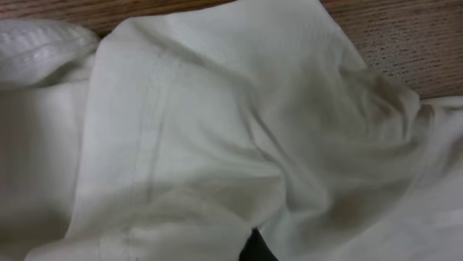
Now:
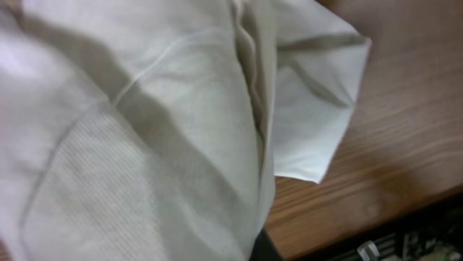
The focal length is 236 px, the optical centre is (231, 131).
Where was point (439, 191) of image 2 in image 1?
out of view
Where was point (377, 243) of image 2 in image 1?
out of view
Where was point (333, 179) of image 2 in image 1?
out of view
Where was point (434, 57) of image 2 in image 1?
out of view
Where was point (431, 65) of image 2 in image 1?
out of view
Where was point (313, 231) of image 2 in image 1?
out of view
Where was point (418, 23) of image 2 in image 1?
out of view
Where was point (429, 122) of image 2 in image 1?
out of view
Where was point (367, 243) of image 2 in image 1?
out of view
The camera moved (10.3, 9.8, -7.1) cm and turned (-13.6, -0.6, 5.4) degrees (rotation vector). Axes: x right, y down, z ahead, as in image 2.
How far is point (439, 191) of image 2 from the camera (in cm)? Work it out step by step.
Same point in image 1: out of view, so can't triangulate
Depth: about 37.1 cm
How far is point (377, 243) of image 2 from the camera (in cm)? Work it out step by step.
Same point in image 1: out of view, so can't triangulate
Depth: about 36.1 cm
